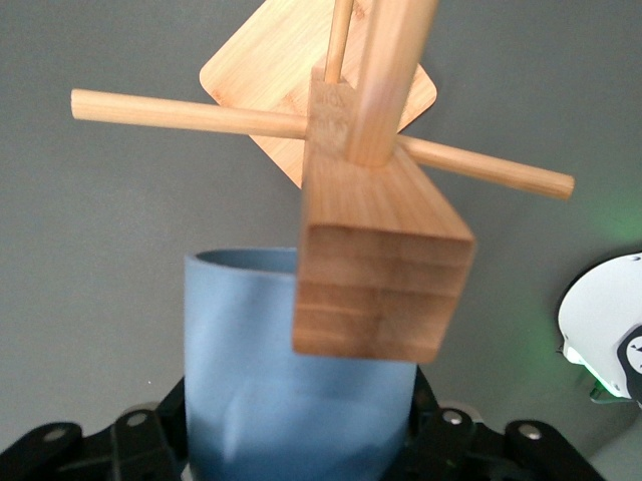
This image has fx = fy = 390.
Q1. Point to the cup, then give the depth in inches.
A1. 292,376, 3.7 in

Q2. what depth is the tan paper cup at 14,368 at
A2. not visible

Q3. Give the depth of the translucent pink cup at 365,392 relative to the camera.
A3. no translucent pink cup in this image

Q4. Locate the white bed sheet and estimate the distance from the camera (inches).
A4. not visible

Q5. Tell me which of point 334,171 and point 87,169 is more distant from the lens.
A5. point 87,169

